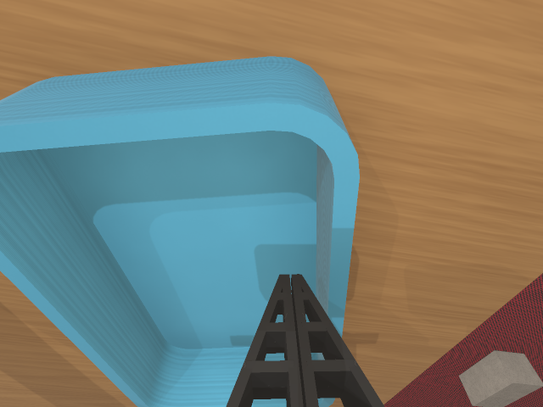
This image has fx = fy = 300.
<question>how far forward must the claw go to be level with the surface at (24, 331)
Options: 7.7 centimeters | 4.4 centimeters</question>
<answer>4.4 centimeters</answer>
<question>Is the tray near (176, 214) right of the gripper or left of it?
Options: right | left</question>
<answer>left</answer>
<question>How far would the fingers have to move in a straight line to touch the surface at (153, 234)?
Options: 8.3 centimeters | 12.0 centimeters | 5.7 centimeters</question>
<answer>8.3 centimeters</answer>
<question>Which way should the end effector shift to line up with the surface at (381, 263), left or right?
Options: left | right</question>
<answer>right</answer>
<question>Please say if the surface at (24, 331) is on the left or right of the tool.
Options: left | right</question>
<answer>left</answer>
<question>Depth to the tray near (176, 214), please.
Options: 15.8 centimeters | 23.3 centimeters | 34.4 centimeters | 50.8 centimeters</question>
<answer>15.8 centimeters</answer>
